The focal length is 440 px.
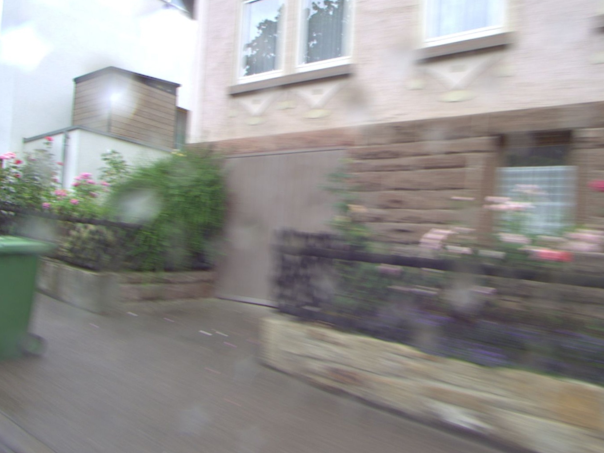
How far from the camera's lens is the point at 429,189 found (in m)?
5.35

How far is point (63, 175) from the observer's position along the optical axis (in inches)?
446

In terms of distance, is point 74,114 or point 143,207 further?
point 74,114

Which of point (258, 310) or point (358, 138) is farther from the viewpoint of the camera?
point (258, 310)

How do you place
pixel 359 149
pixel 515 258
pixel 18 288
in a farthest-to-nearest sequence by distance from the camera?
pixel 359 149 > pixel 18 288 > pixel 515 258

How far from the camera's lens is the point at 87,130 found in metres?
11.2

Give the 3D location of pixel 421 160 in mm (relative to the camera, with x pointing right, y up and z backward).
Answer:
(1483, 785, -5362)

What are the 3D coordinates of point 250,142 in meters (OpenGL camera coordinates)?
(-0.80, 1.27, -7.15)

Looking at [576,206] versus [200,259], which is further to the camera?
[200,259]

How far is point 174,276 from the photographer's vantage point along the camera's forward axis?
6857 mm

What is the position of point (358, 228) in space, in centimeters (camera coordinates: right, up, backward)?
(64, -3, -495)

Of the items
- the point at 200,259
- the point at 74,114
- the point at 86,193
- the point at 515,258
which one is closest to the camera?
the point at 515,258

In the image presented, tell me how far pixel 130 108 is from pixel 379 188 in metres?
9.63

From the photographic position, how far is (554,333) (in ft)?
10.6

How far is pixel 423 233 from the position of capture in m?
5.33

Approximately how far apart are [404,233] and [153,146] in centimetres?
920

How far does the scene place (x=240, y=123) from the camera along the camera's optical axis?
7.40 meters

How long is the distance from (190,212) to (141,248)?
0.85 m

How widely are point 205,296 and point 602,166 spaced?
19.1 ft

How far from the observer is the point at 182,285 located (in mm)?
6986

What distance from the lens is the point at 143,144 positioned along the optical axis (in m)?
12.4

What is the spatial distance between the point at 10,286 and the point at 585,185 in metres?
5.65

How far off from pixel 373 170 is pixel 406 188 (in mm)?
539
